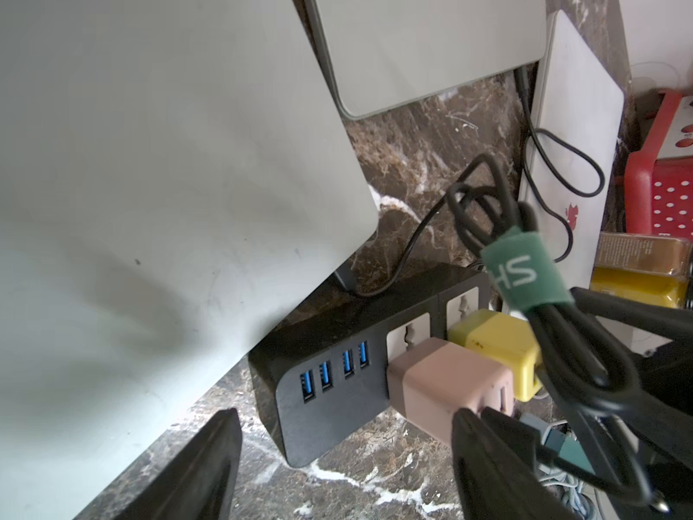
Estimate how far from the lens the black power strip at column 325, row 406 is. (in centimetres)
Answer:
13.1 centimetres
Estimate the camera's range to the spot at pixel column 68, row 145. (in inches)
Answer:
3.2 inches
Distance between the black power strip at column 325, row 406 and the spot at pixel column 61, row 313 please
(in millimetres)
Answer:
100 millimetres
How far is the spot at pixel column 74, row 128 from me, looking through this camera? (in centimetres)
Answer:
8.2 centimetres
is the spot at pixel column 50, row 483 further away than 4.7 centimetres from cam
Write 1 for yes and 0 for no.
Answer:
1
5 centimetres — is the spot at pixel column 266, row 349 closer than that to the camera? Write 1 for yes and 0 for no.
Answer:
0
